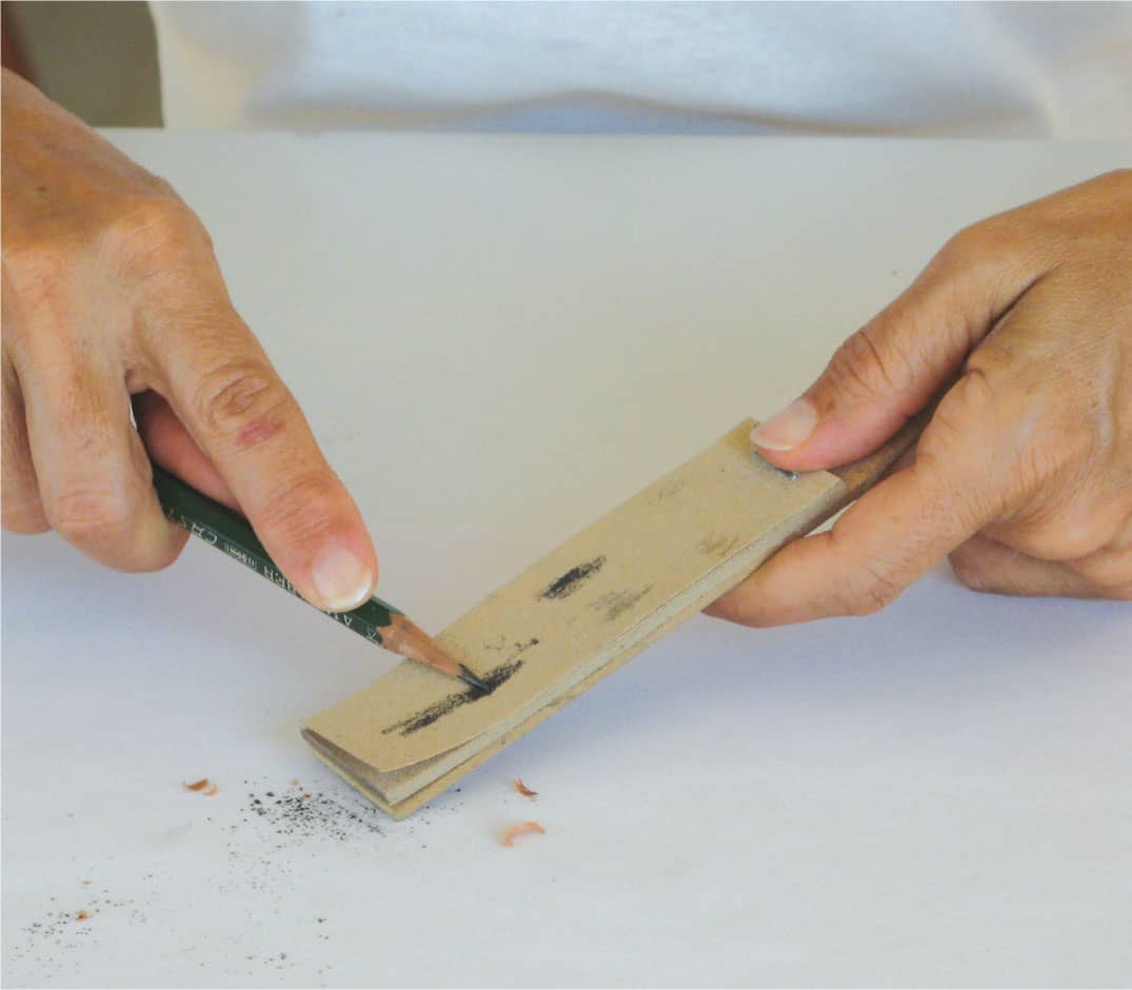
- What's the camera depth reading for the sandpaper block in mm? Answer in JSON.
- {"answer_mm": 388}
